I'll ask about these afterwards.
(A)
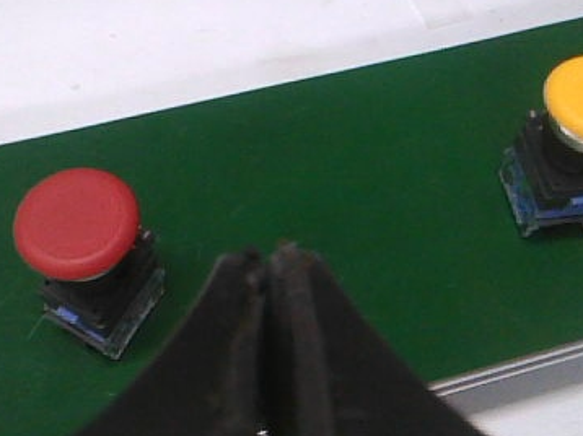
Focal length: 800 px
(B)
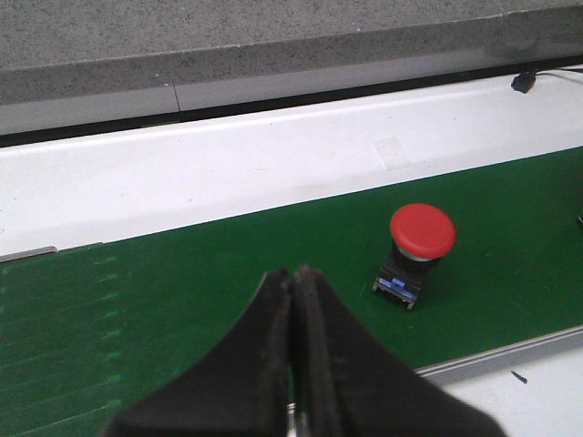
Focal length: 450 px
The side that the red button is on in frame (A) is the left.
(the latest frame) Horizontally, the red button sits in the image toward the right.
